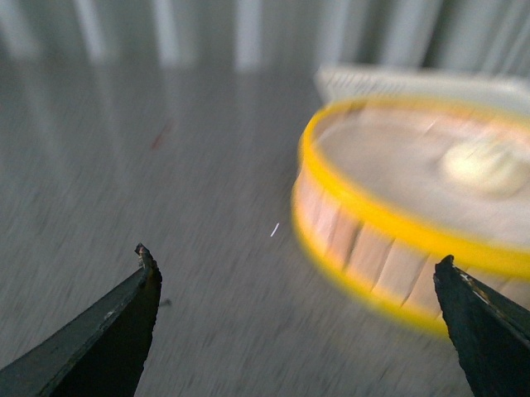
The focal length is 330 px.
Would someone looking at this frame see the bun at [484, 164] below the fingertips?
No
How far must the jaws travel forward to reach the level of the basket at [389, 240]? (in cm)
6.1 centimetres
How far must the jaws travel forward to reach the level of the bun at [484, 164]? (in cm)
17.4 centimetres
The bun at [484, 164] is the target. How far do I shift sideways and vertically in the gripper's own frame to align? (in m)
0.174 metres right, 0.038 metres down
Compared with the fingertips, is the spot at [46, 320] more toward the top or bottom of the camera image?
Bottom
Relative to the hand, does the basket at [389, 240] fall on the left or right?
Right
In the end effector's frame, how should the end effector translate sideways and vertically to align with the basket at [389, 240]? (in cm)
5.6 centimetres right, 3.3 centimetres down
